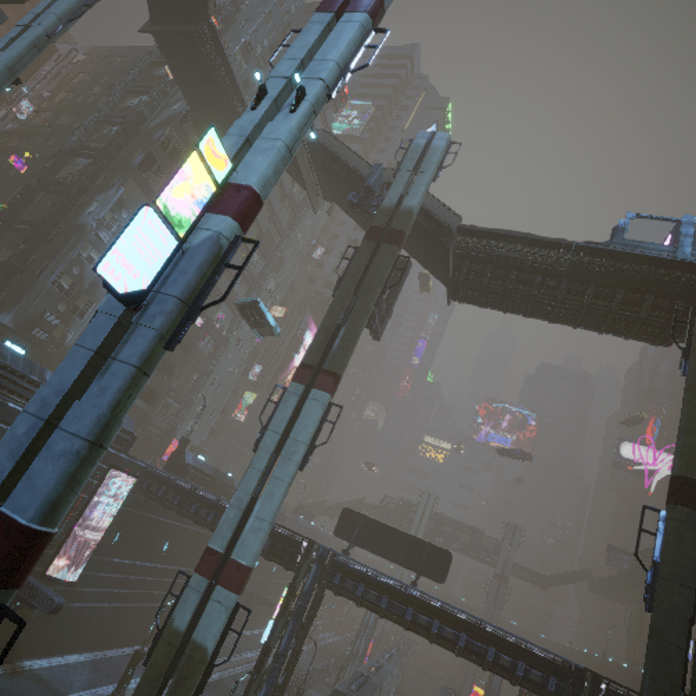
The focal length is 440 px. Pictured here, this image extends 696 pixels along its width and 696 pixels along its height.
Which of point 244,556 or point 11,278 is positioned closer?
point 244,556

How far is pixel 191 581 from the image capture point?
17.2m

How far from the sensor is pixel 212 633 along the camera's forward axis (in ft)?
52.8

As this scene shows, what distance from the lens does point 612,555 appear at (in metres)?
56.4

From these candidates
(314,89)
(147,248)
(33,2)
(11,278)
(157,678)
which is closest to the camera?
(147,248)

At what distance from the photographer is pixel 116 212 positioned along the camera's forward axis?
34744mm

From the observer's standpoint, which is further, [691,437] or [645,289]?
[645,289]

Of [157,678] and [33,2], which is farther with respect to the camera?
[33,2]

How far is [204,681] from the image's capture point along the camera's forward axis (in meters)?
15.6

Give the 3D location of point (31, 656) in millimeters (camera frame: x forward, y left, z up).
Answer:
(23900, 18023, -17537)

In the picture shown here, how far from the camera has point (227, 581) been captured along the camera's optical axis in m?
16.9

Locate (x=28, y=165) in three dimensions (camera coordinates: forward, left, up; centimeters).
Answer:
(3588, 2571, 1458)

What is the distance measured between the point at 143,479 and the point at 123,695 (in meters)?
12.1

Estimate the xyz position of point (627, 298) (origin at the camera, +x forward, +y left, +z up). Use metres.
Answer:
(22.48, -13.87, 2.42)

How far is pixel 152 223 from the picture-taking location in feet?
32.2

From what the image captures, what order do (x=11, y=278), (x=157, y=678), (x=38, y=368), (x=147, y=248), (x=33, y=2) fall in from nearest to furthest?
1. (x=147, y=248)
2. (x=157, y=678)
3. (x=38, y=368)
4. (x=11, y=278)
5. (x=33, y=2)

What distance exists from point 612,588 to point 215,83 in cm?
7763

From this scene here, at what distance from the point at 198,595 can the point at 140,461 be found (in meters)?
13.5

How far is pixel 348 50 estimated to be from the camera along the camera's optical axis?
14.2 meters

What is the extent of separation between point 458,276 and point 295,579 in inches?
750

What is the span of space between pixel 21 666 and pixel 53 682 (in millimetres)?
2003

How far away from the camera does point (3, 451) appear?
29.3 ft

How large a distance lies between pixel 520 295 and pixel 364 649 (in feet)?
138
